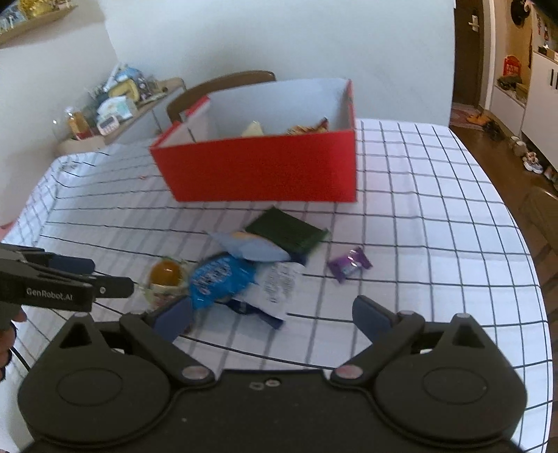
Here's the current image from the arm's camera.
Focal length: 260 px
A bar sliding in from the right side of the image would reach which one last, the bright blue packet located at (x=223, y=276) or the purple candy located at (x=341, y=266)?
the bright blue packet
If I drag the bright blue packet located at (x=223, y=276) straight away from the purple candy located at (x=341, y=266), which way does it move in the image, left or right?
left
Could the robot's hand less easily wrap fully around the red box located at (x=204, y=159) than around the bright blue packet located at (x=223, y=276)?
yes
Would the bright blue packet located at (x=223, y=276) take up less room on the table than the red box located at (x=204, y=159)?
yes
